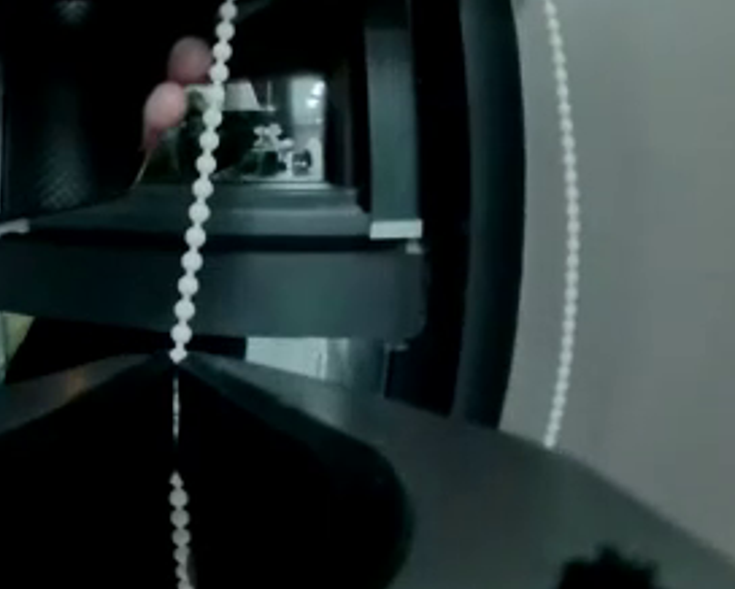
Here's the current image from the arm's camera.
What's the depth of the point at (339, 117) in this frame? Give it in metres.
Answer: About 0.301 metres.
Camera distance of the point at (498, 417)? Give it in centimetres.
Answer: Roughly 28.7 centimetres.
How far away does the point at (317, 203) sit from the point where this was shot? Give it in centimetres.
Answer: Around 27.5 centimetres.
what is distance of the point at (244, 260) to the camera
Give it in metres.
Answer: Depth: 0.273 metres.
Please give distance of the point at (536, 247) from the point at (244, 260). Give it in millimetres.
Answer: The distance is about 177 millimetres.
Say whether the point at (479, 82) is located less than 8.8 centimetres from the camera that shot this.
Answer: No.
